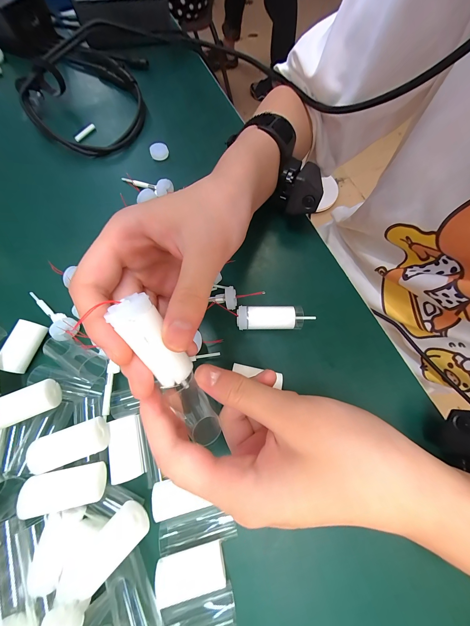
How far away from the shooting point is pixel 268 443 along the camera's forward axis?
11.2 cm

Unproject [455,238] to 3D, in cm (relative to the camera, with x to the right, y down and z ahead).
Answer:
(19.3, -6.5, 20.1)

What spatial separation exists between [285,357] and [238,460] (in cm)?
10.7

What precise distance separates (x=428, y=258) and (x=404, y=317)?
7.8cm

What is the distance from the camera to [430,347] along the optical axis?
28.7 centimetres

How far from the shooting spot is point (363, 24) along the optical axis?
0.171m

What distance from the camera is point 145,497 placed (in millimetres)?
163

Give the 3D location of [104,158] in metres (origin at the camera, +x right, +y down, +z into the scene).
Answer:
(-0.158, -0.186, 0.278)

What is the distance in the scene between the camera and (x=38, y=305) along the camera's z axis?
0.205m

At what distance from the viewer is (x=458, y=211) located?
0.187 metres

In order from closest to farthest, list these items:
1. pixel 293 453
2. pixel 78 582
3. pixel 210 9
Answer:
pixel 293 453
pixel 78 582
pixel 210 9

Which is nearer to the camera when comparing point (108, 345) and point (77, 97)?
point (108, 345)

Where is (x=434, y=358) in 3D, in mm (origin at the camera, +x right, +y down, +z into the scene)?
(244, 55, 281)

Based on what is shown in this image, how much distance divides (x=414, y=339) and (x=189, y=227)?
12.76 inches

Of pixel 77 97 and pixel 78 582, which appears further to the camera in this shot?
pixel 77 97

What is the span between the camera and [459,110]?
0.162 meters

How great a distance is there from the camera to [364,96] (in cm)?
18.8

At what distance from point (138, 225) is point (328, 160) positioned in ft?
0.840

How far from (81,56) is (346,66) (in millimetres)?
375

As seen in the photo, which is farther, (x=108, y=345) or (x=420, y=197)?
(x=420, y=197)

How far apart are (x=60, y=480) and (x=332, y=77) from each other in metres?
0.369

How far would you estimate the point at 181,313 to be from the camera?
0.362ft

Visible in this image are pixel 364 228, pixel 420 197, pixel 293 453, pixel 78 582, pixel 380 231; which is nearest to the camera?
pixel 293 453
